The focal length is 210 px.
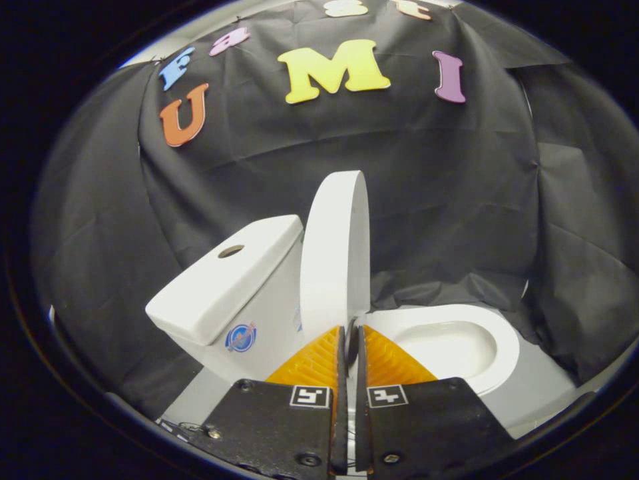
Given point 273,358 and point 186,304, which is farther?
point 273,358

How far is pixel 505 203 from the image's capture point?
69.9cm

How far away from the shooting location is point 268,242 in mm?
338

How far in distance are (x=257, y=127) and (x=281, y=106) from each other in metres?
0.13

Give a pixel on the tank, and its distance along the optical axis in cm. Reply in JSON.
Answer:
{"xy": [234, 287], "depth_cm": 23.7}

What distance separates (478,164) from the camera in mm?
661

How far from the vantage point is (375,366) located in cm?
8.8

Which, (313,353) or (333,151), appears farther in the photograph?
(333,151)

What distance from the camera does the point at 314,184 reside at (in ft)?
2.74

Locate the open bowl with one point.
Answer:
(454, 343)

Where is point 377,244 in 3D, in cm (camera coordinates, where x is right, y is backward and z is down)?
(26.7, -97.7, 2.3)

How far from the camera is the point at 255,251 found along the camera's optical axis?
0.31 m

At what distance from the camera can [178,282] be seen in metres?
0.27

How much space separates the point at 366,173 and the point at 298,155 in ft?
0.92

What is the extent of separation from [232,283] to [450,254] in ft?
3.44

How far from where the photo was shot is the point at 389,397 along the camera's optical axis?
0.06 m

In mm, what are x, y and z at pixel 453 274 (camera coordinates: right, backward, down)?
(741, -1014, 222)

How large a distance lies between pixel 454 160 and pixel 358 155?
0.40 metres
